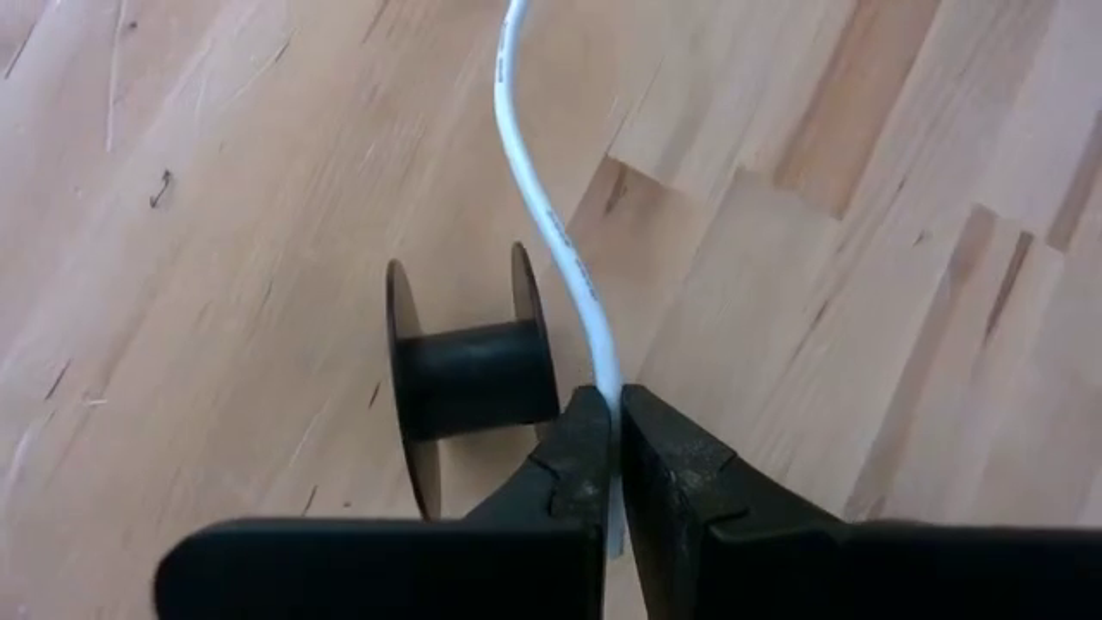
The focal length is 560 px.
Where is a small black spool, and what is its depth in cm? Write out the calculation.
Position in the image: (472, 376)
Edges: (394, 392), (552, 369)
Span in the image = √((552 - 394)² + (392 - 369)²) = 160 px
Actual span ≈ 4.1 cm
Distance = focal length · actual span / span in the image = 560 · 4.1 / 160 = 14.3 cm
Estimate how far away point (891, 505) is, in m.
0.195
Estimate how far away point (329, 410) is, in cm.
17.3
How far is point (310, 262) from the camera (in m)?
0.175
